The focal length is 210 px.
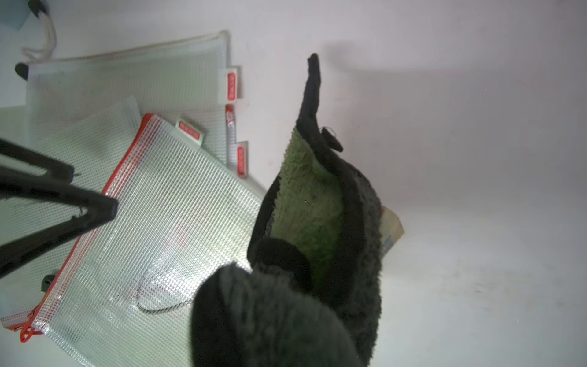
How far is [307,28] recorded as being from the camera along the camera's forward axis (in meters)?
0.179

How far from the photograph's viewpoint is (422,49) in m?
0.165

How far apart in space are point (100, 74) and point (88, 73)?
1.5 cm

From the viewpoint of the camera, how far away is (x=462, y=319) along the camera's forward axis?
16.4 cm

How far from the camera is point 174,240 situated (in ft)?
0.655

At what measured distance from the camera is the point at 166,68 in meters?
0.200

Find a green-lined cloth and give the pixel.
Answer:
[304, 196]

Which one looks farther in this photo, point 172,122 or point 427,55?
point 172,122

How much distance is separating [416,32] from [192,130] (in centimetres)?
20.8

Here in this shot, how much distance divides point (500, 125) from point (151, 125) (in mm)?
304

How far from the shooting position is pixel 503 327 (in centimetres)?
16.1

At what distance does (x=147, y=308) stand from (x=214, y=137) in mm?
172

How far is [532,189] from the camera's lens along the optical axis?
6.15 inches

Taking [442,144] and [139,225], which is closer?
[442,144]

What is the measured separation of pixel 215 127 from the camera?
0.193m

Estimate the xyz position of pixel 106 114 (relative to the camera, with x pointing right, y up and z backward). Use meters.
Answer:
(-0.192, 0.066, -0.211)

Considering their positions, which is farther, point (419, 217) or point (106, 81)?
point (106, 81)

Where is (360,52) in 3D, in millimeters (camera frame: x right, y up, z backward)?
(57, 102, -172)
